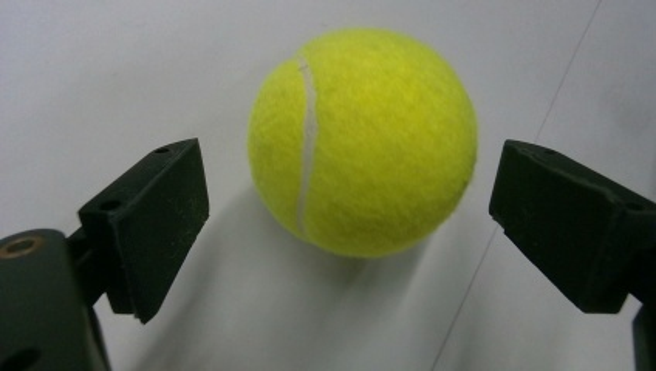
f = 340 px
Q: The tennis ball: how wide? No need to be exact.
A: ~6 cm
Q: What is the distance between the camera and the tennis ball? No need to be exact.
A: ~7 cm
